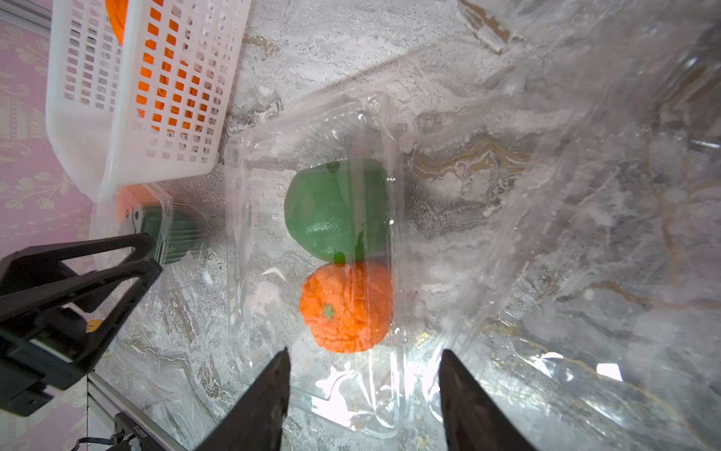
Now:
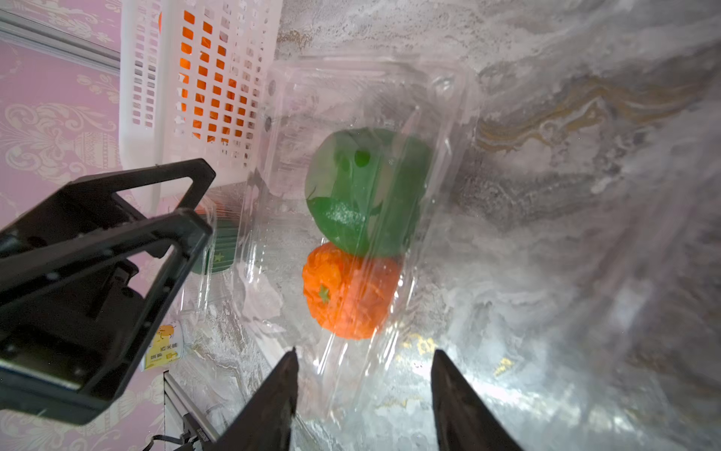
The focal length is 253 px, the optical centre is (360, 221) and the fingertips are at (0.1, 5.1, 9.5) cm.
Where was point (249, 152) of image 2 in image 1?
[210, 147]
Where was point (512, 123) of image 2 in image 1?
[437, 158]
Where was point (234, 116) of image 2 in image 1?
[196, 112]
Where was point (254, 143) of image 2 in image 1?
[214, 138]
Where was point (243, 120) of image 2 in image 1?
[204, 116]
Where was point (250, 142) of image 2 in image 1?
[210, 138]
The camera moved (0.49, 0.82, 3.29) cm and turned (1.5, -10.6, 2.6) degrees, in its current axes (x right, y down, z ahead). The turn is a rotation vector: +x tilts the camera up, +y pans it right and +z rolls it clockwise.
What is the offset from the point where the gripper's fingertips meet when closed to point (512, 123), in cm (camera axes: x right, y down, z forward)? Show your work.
Same point in image 1: (437, 158)
Lens distortion: small
With the camera's turn undone = (437, 158) rotated by (-1.5, 10.6, -2.6) degrees = (488, 156)
Parallax in y = 156 - 123 = 33 px
Pixels from centre = 156 - 221 = -65 px
Depth = (focal length * move down - pixels from centre * move ahead) / parallax = (253 * 0.82 - (-65) * 3.29) / 33 = (207.46 - (-213.85)) / 33 = 421.31 / 33 = 12.8 cm
Right of the camera: about 7.7 cm
Down from the camera: about -4.6 cm
From the fingertips = (right, down, depth) - fingertips = (7.7, -4.6, 12.8) - (0.1, 5.1, 9.5) = (7.6, -9.7, 3.3) cm
Between the fingers? no
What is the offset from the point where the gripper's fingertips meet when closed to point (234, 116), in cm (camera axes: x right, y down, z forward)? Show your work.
Same point in image 1: (196, 112)
Lens distortion: small
With the camera's turn undone = (196, 112) rotated by (-1.5, 10.6, -2.6) degrees = (253, 135)
Parallax in x = 253 - 234 = 19 px
Pixels from centre = 253 - 360 = -107 px
Depth = (focal length * move right - pixels from centre * move ahead) / parallax = (253 * 0.49 - (-107) * 3.29) / 19 = (123.97 - (-352.03)) / 19 = 476 / 19 = 25.1 cm
Right of the camera: about -12.4 cm
Down from the camera: about -9.7 cm
From the fingertips = (right, down, depth) - fingertips = (-12.4, -9.7, 25.1) - (0.1, 5.1, 9.5) = (-12.5, -14.8, 15.6) cm
Between the fingers? no
